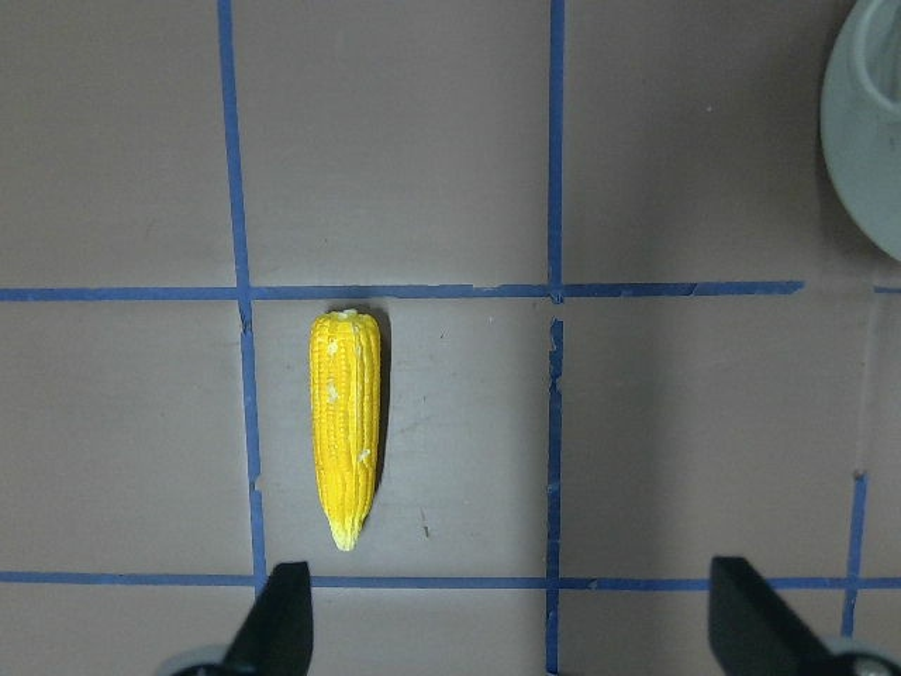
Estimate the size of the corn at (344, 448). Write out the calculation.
True size ≈ 18.7 cm
Endpoints: (344, 311), (344, 549)
Apparent size = 549 - 311 = 238 px
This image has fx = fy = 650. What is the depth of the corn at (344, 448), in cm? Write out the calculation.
Distance = focal length · true size / apparent size = 650 · 18.7 / 238 = 51.1 cm
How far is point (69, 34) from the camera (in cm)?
48.1
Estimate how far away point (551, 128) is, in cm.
48.0
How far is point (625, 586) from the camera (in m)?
0.54
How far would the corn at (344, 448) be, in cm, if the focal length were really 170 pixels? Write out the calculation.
Distance = focal length · true size / apparent size = 170 · 18.7 / 238 = 13.4 cm
